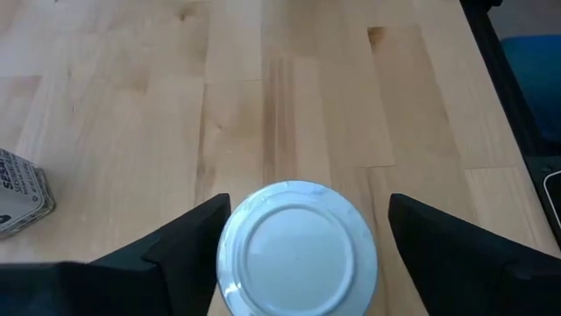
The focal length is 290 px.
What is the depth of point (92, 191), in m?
0.197
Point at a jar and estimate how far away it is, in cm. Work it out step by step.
Pixel: (296, 247)
Opposite edges: (217, 247), (375, 247)
Apparent span = 375 - 217 = 158 px
Actual span ≈ 4.2 cm
Distance = focal length · actual span / apparent span = 290 · 4.2 / 158 = 7.7 cm
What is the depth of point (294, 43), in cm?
24.5
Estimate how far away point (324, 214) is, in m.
0.078
